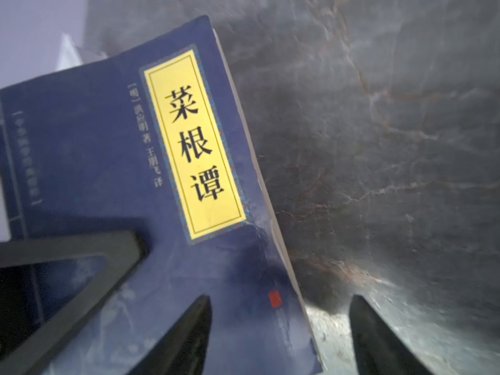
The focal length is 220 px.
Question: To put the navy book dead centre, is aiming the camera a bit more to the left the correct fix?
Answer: Yes

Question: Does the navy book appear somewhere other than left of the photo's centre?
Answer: No

